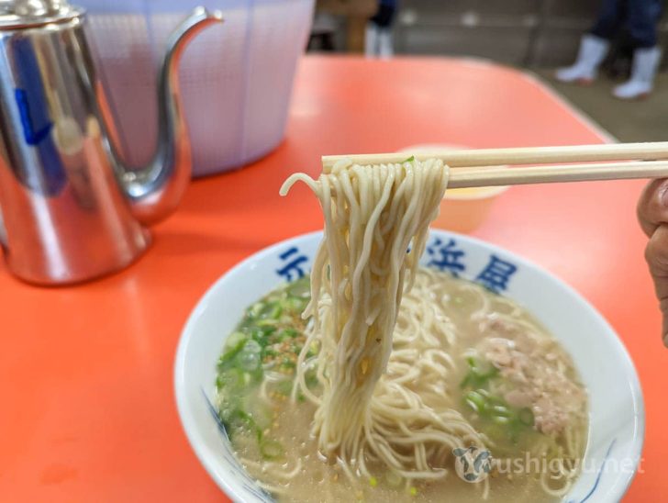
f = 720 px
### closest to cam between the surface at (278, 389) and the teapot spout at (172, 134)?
the surface at (278, 389)

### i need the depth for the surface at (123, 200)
417 millimetres

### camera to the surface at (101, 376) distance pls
357 millimetres

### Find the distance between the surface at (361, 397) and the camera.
320 millimetres

